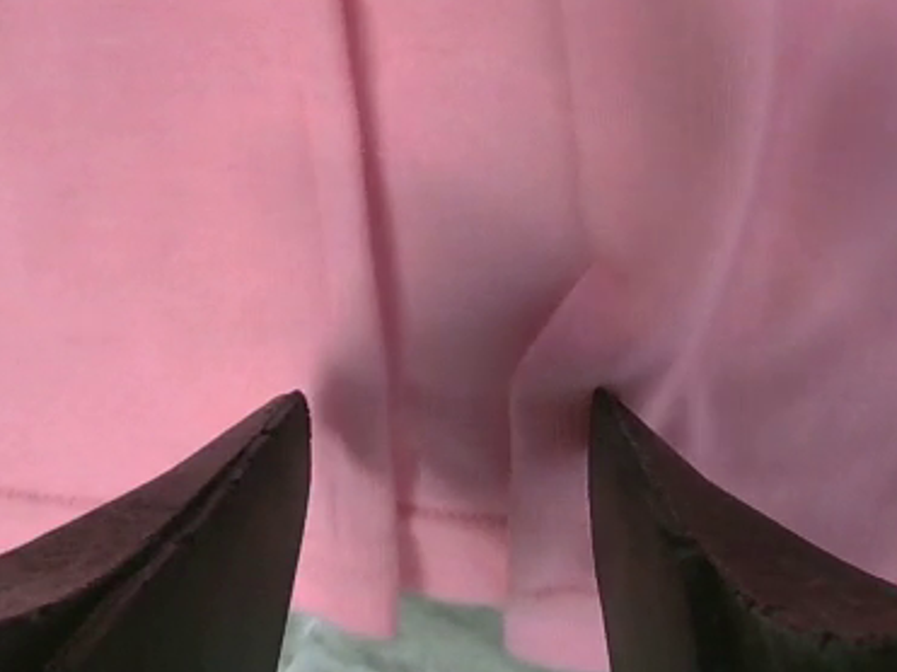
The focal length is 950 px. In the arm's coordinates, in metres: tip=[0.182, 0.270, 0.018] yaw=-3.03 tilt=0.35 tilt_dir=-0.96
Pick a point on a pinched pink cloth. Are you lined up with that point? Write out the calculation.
Pinched pink cloth: pixel (757, 78)
Going straight down, the gripper lands at: (454, 388)
Error right in the image: about 0.039 m
Error up in the image: about 0.055 m
Image right, in the arm's axes = (cos(yaw), sin(yaw)) = (cos(-3.03), sin(-3.03)) = (-0.994, -0.111)
Image up, in the arm's axes = (-sin(yaw), cos(yaw)) = (0.111, -0.994)
Move = error right * image right + error up * image up = 0.039 * (-0.994, -0.111) + 0.055 * (0.111, -0.994) = (-0.033, -0.059) m
New position = tip + move = (0.182, 0.270) + (-0.033, -0.059) = (0.149, 0.211) m
Distance to move = sqrt((-0.033)^2 + (-0.059)^2) = 0.068 m
Lined up (within 0.02 m)? 0.068 >= 0.02, so no
